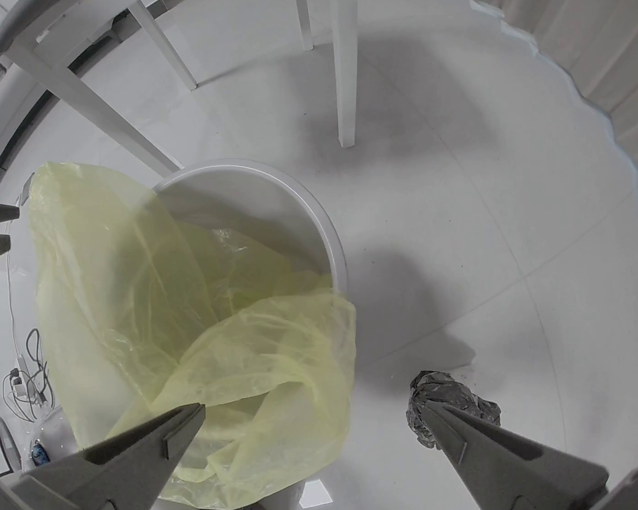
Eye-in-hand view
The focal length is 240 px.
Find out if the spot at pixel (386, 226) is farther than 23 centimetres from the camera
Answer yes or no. yes
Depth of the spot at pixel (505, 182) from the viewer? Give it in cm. 41 centimetres
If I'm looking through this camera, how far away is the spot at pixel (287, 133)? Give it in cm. 48 centimetres
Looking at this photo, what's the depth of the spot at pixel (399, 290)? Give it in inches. 15 inches
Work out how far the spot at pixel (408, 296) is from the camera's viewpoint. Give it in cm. 38 centimetres
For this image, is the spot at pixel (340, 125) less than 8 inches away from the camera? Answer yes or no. no
